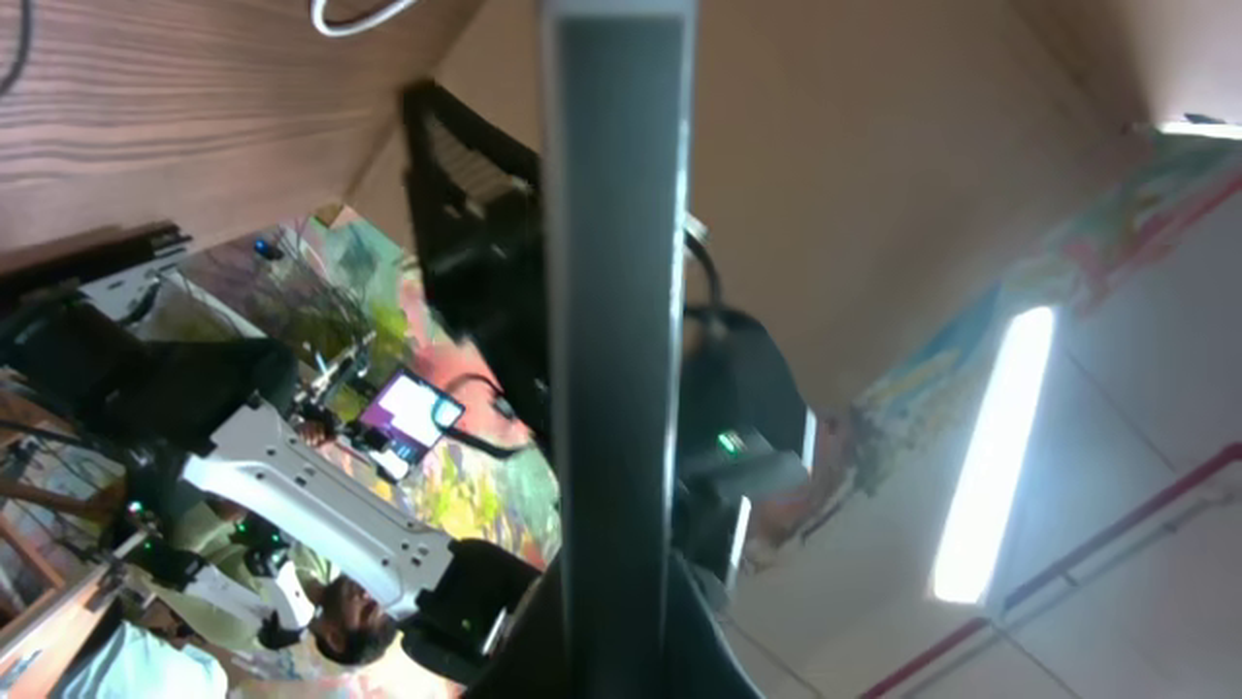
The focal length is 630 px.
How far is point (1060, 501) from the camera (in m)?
2.205
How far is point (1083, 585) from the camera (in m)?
2.111
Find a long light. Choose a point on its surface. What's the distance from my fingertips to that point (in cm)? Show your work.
Where the fingertips would meet: at (615, 574), depth ~ 9.5 cm
Long light: at (973, 536), depth ~ 203.9 cm
Forward = object depth - fingertip depth = 203.9 - 9.5 = 194.4 cm
Right of the fingertips ~ 114.8 cm
Down from the fingertips ~ 57.2 cm
Total distance = sqrt(forward**2 + right**2 + down**2) = sqrt(194.4**2 + 114.8**2 + 57.2**2) = 232.9 cm
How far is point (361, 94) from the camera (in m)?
0.688
